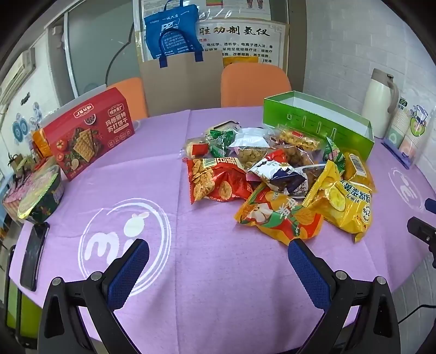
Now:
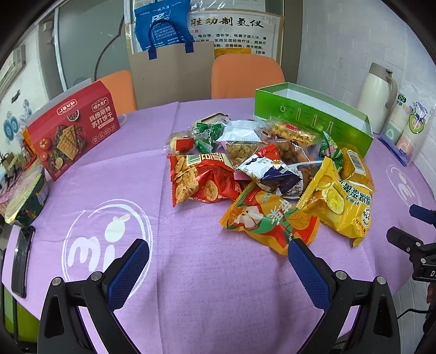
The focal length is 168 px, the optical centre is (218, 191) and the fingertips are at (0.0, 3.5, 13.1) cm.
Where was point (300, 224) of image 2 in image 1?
[306, 220]
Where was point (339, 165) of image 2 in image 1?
[342, 168]
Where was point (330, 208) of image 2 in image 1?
[333, 205]
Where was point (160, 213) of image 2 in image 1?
[178, 211]
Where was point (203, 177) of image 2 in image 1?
[219, 178]
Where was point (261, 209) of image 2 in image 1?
[271, 206]
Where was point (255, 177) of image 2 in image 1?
[265, 177]
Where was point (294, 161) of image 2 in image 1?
[299, 165]
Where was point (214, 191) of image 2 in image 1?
[228, 191]
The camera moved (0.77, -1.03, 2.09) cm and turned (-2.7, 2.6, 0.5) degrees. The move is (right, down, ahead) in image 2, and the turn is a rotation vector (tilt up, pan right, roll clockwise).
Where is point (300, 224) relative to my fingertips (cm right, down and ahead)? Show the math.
Match in image 1: (306, 220)
Lens distortion: significant, but it mostly cancels in the depth
With the camera's turn undone = (306, 220) rotated by (2.7, -2.6, -0.5) degrees = (296, 211)
Shift in y = 211 - 224 = -13 px
Pixels from centre = 211 - 191 = 20 px
Depth = (focal length * move down - pixels from centre * move ahead) / shift = (168 * (-1.03) - 20 * 2.09) / (-13) = (-173.04 - 41.8) / (-13) = -214.84 / (-13) = 16.5 cm
Right of the camera ~ 8.9 cm
Down from the camera ~ 3.5 cm
Offset = (right, down, depth) - fingertips = (8.9, 3.5, 16.5) - (0.0, 3.5, 13.1) = (8.9, 0.0, 3.4) cm
Between the fingers? no
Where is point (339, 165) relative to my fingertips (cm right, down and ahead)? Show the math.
Match in image 1: (342, 168)
Lens distortion: too large to triangulate
Depth by eye ~ 22.0 cm
Right of the camera ~ 19.7 cm
Down from the camera ~ -4.2 cm
Offset = (right, down, depth) - fingertips = (19.7, -4.2, 22.0) - (0.0, 3.5, 13.1) = (19.7, -7.7, 8.9) cm
Between the fingers? no
